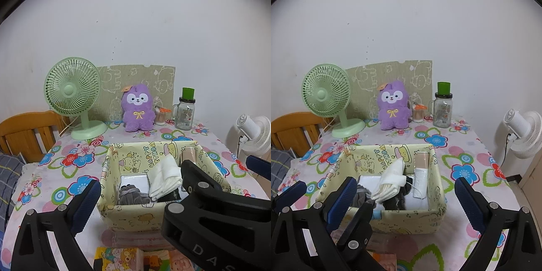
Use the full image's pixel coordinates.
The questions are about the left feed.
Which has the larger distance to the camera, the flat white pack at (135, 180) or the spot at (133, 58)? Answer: The spot at (133, 58), by depth.
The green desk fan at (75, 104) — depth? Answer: Maybe 0.392 metres.
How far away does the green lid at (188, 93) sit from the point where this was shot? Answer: That's 0.474 metres.
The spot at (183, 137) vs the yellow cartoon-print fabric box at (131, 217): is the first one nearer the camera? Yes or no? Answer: No
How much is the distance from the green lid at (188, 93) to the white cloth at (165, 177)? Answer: The distance is about 0.402 metres.
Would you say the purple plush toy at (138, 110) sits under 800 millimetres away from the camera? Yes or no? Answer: Yes
